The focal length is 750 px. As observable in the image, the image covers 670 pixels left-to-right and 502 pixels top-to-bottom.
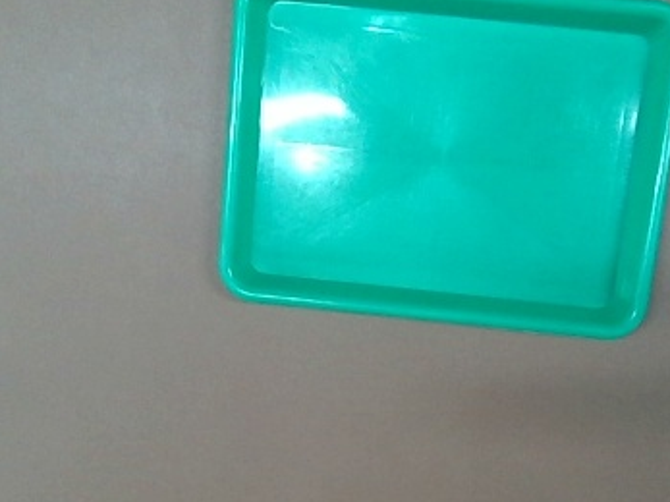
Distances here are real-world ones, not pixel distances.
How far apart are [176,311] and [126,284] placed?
4.7 cm

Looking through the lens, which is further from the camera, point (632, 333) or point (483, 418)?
point (483, 418)

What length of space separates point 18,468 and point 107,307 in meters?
0.169

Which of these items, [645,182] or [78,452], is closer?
[645,182]

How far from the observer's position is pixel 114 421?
2.109 ft

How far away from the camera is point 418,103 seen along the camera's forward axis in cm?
59.8

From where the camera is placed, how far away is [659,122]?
1.849 ft

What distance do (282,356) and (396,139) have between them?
0.199m

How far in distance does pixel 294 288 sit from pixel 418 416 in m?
0.149

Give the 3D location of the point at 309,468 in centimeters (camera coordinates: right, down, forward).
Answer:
(-2.1, 18.7, 63.0)

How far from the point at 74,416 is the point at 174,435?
89 mm

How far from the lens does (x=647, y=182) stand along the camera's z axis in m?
0.570

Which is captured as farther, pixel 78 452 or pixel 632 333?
pixel 78 452

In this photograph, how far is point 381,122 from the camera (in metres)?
0.602

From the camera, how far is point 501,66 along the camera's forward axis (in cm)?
58.9

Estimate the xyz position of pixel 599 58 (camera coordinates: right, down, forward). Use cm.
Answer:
(20.4, -14.7, 58.2)

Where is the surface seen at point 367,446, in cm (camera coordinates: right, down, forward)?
(2.8, 16.7, 62.4)

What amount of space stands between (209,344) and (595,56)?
0.384 meters

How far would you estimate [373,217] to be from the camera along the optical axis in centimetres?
60.9

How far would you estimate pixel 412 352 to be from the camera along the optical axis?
0.614m

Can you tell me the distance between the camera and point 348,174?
0.608 metres
